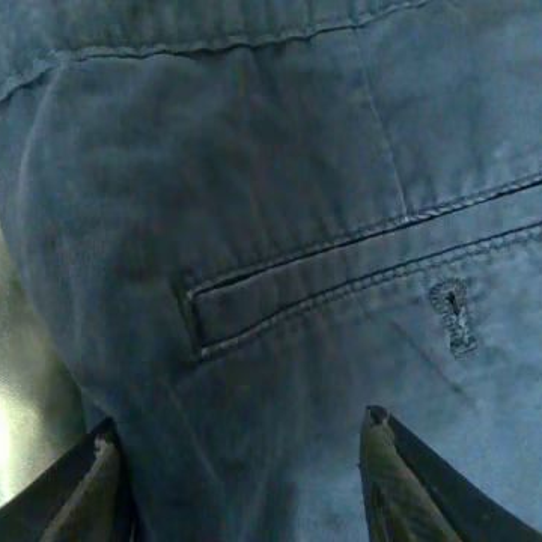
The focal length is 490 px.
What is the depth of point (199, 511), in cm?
9.8
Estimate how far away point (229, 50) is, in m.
0.122
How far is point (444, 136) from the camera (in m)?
0.128
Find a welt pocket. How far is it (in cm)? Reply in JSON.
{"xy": [241, 303], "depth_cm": 11.0}
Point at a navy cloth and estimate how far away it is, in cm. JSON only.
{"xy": [359, 204], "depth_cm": 12.3}
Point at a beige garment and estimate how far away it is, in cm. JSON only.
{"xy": [0, 389], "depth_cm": 10.2}
